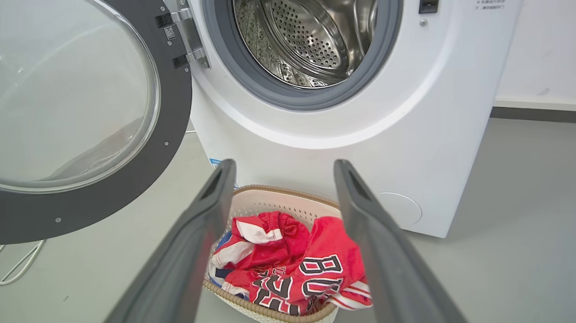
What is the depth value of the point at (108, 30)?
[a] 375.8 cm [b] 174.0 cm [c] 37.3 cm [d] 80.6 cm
c
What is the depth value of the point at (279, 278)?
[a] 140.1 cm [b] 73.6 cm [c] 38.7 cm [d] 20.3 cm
c
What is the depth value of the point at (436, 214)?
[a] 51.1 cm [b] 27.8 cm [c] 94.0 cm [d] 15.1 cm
a
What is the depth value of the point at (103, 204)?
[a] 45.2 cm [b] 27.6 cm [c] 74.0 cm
a
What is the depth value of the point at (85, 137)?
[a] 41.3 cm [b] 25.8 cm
a
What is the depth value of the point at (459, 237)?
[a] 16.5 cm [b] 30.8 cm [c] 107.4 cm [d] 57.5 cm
d
